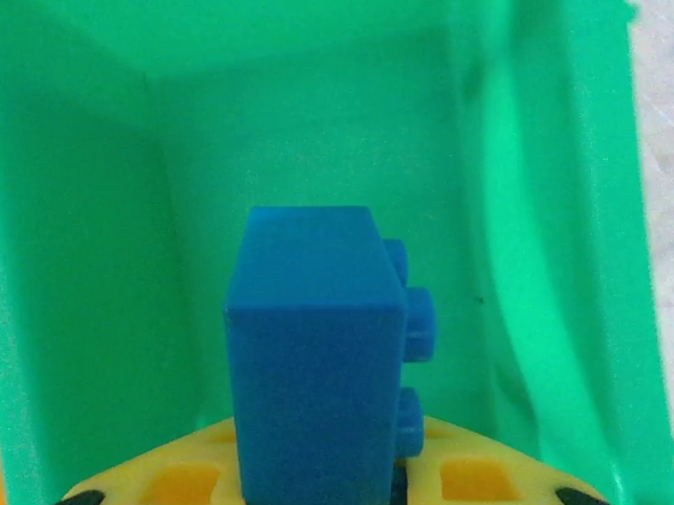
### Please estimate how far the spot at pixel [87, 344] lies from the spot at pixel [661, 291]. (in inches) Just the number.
6.5

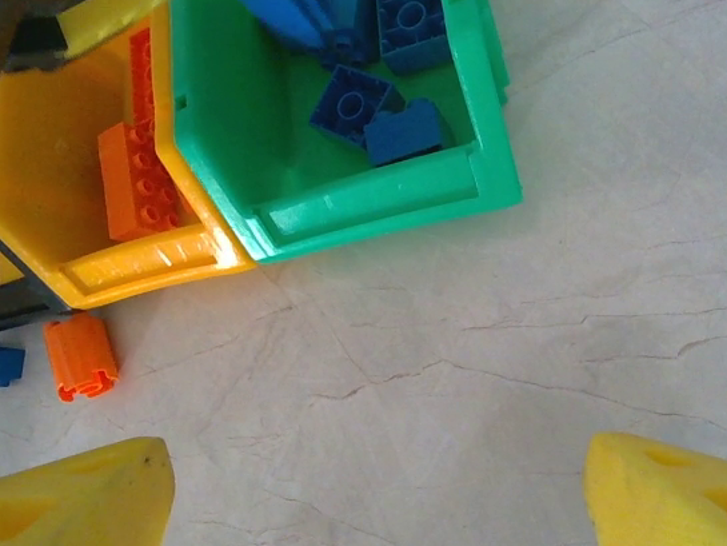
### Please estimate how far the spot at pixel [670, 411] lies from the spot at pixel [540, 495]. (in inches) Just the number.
2.3

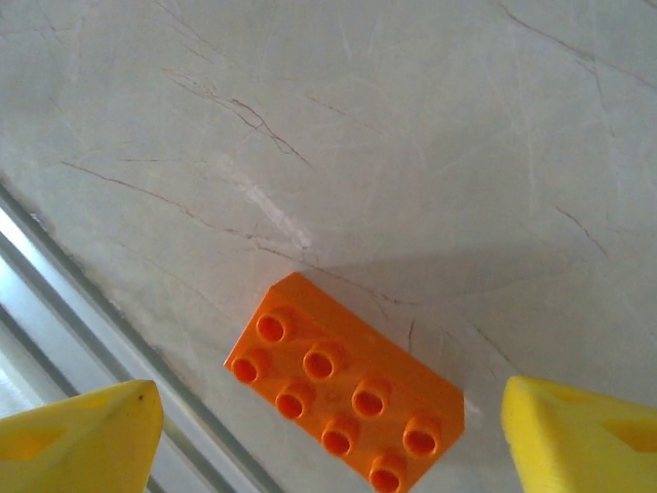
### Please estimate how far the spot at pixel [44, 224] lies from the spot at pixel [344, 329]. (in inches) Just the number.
5.1

